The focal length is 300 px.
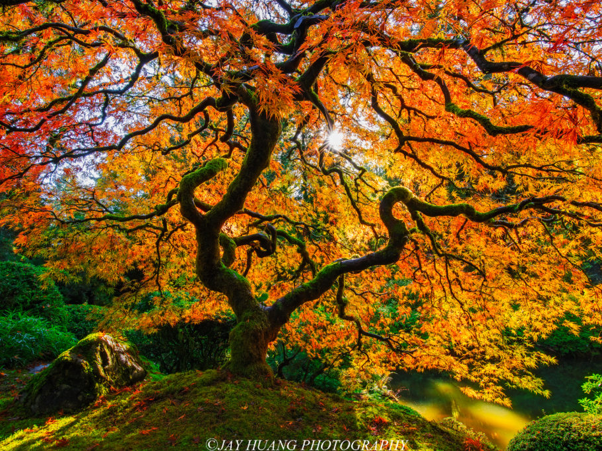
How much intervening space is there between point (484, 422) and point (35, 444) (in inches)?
347

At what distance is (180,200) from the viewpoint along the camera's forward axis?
269 cm

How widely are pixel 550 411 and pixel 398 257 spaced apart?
8797mm

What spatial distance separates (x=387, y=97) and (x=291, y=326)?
3.48 m

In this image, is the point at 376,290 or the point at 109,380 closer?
the point at 109,380

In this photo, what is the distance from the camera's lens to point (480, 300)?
152 inches

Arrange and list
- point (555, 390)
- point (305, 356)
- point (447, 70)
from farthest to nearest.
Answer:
1. point (555, 390)
2. point (305, 356)
3. point (447, 70)

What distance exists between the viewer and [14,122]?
130 inches

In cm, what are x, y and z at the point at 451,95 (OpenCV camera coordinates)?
(180, -155, 352)

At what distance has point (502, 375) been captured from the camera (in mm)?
4460

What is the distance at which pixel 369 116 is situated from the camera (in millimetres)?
4612

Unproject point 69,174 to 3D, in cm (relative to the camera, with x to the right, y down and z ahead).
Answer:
(-356, -79, 457)

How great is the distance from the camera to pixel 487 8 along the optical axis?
1.91 meters

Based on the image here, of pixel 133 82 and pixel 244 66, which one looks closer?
pixel 244 66

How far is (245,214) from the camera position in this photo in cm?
407

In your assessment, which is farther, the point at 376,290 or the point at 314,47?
the point at 376,290

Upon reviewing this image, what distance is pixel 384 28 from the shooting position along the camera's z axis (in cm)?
196

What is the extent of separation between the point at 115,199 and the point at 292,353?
4606 mm

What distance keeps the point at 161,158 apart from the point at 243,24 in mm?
3252

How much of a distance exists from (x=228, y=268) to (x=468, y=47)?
2.98m

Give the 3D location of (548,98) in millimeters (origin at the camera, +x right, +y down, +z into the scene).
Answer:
(1619, -829, 1929)

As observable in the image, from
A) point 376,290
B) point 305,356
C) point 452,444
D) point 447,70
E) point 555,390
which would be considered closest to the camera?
point 452,444

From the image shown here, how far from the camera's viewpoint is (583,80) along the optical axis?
162cm
